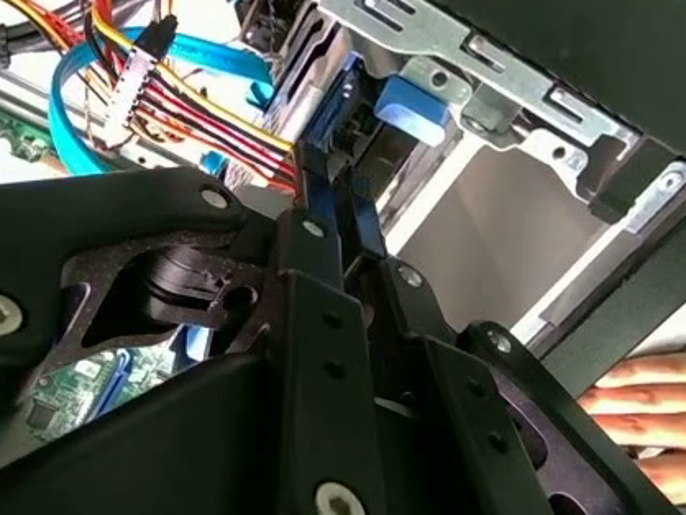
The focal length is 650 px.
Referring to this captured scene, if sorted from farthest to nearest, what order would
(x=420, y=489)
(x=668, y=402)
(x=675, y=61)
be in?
(x=668, y=402) > (x=675, y=61) > (x=420, y=489)

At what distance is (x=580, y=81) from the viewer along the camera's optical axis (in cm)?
13.6

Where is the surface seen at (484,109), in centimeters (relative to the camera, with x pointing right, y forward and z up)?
(3.4, 16.0, 3.6)

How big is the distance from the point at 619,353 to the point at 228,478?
0.14m

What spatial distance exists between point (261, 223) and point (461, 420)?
5.3 cm

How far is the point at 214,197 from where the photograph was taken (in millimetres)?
111

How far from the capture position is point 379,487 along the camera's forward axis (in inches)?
2.79

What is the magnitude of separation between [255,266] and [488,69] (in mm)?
66

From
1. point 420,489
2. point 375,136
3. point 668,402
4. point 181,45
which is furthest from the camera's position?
point 668,402

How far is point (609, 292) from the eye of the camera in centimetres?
16.7

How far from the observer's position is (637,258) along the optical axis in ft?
0.54

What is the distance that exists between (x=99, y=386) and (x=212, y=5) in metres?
0.23

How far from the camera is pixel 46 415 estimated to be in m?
0.39

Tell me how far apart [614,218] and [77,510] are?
0.14 metres

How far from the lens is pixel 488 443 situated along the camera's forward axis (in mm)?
87

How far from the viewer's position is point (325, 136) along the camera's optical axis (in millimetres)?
162

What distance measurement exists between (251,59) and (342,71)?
4.8 cm

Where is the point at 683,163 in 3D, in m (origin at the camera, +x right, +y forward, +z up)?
(0.077, 0.155, 0.022)

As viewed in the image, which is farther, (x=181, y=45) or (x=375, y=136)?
(x=181, y=45)

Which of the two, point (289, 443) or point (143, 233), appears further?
point (143, 233)

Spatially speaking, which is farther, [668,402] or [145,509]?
[668,402]

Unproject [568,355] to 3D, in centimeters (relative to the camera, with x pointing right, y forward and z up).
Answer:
(5.9, 17.7, -2.6)

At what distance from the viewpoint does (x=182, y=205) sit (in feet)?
0.34
